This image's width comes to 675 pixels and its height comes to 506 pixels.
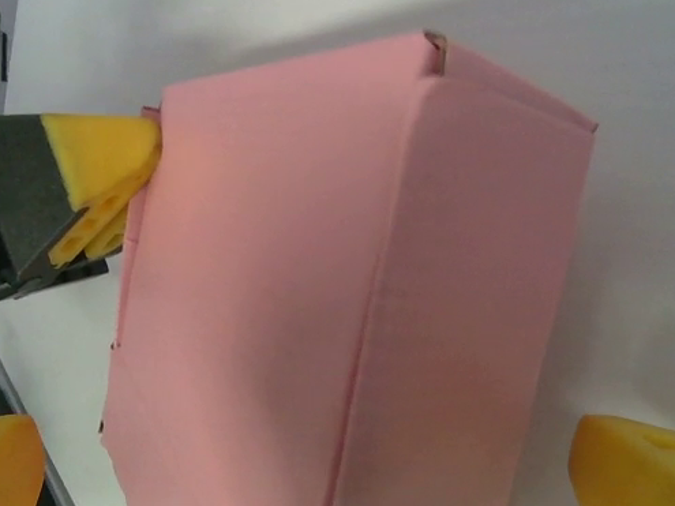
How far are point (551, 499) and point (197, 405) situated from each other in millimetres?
83

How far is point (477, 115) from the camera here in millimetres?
82

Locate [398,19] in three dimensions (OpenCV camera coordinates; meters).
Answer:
(0.018, -0.070, 0.159)

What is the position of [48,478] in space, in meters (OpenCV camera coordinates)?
(-0.205, 0.160, 0.369)

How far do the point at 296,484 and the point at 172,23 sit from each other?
0.251m

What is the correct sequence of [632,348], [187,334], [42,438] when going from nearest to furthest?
[632,348], [187,334], [42,438]

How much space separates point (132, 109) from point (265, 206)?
22.8cm

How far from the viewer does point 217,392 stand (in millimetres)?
119

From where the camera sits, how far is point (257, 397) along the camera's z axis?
0.104 m

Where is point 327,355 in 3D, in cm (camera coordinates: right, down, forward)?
(-0.2, 1.7, 8.7)

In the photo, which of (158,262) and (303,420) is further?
(158,262)

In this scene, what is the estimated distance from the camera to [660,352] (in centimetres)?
10.8

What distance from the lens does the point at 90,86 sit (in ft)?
1.167

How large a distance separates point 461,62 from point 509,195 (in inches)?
0.90

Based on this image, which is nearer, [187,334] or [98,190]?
[187,334]

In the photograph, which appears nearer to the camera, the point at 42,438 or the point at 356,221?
the point at 356,221

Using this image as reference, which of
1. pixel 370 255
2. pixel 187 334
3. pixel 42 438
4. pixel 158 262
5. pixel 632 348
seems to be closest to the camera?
pixel 370 255

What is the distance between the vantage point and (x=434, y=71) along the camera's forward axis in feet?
0.256

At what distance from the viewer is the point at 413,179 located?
0.259 ft

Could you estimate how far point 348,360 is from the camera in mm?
83

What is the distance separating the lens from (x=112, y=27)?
0.332 metres

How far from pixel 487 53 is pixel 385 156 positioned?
0.242 feet

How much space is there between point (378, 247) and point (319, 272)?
0.051 feet
